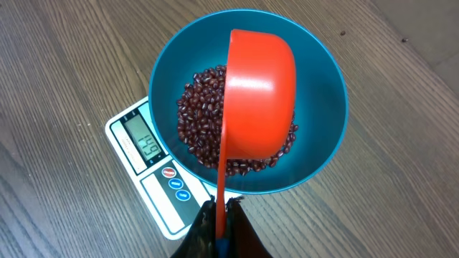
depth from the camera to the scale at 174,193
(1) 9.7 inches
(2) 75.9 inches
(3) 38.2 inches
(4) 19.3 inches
1
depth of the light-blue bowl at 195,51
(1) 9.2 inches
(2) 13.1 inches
1
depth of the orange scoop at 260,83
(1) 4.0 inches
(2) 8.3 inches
1
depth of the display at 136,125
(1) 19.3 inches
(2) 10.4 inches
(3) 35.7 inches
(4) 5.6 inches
2
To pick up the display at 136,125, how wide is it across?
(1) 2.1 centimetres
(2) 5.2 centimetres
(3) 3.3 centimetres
1
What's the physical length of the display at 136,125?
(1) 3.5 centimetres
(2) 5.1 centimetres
2
